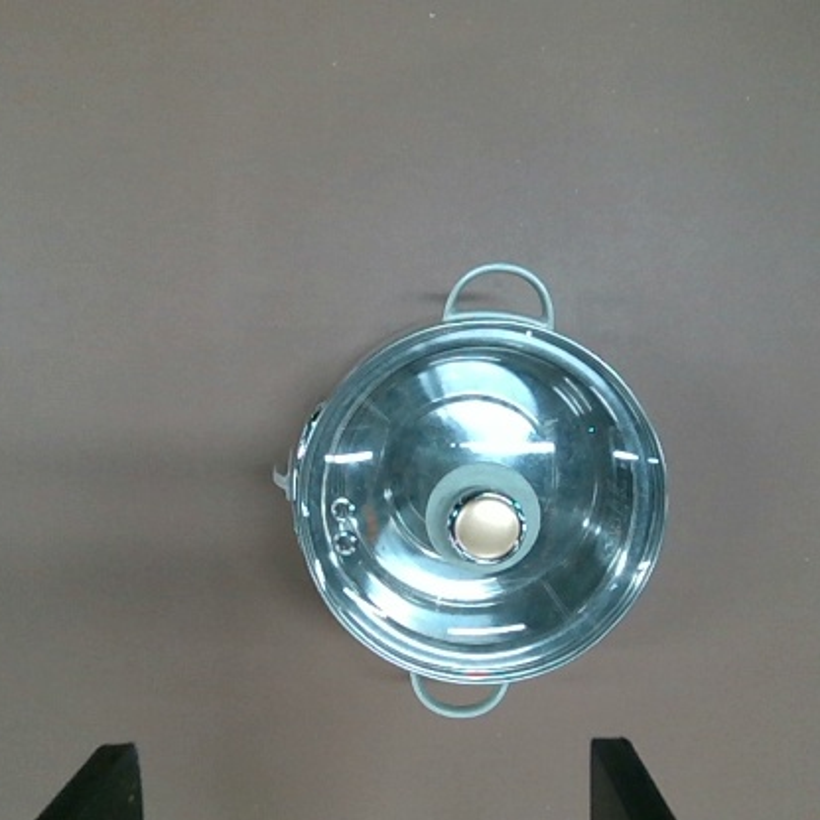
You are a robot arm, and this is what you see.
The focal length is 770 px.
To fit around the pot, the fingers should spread 23.9 cm.
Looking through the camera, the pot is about 44.4 cm away.
